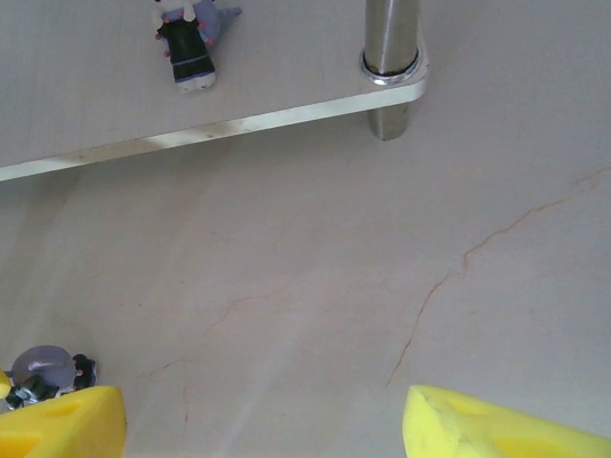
If we only count the gripper's forward direction, how far is the purple toy at (49, 374) from the fingertips?
5.1 in forward.
how far left-right is the purple toy at (49, 374) relative to the hand
Looks like 4.9 in left.
